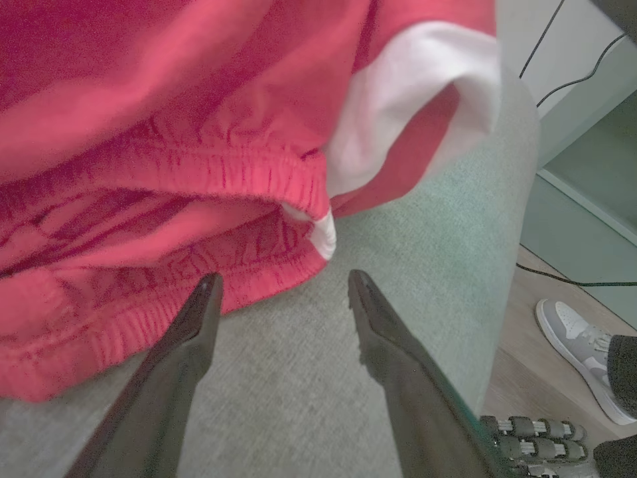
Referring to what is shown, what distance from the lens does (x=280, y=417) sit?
118 millimetres

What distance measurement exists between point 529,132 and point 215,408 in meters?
0.411

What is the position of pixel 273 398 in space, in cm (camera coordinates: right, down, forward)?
(-1.7, 6.1, 12.0)

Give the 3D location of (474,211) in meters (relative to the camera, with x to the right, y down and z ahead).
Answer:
(0.112, -0.020, 0.248)

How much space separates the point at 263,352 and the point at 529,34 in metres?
0.960

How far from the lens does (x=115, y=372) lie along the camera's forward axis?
0.098m

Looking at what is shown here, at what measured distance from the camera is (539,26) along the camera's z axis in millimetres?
757

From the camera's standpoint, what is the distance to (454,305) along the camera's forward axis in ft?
0.635

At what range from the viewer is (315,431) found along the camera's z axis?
12.2cm

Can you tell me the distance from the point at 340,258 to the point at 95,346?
0.112 m

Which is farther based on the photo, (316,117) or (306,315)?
(306,315)

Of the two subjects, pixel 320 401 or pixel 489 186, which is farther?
pixel 489 186

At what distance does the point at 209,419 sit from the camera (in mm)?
106

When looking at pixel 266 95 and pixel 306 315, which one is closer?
pixel 266 95

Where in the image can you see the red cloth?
(58,133)

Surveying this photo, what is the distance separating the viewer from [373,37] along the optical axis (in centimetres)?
9.2

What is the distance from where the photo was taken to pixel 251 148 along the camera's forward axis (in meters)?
0.094

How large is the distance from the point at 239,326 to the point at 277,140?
74 mm
